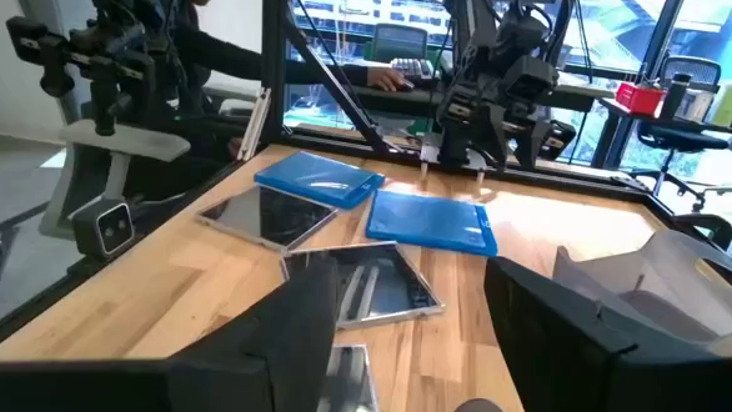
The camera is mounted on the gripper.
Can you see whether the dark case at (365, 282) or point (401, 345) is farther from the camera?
dark case at (365, 282)
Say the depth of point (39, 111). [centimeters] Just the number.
246.5
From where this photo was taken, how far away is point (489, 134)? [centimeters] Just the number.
50.7
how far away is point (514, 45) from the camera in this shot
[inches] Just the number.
21.1
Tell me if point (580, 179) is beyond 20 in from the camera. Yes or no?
Yes.
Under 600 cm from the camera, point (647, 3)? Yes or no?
Yes.
